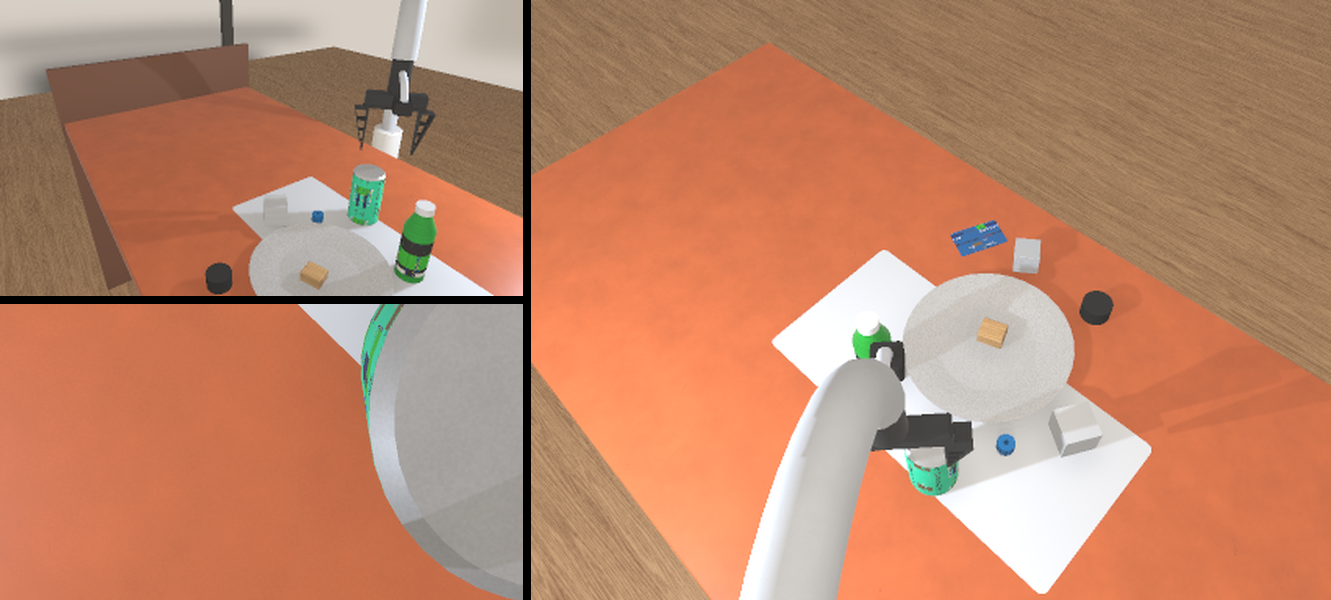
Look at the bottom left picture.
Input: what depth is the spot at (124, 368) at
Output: approximately 0.267 meters
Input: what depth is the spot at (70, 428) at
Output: approximately 0.271 meters
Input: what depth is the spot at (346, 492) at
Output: approximately 0.266 meters
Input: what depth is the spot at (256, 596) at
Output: approximately 0.275 meters
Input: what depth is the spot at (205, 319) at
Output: approximately 0.261 meters
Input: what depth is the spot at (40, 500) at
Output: approximately 0.276 meters
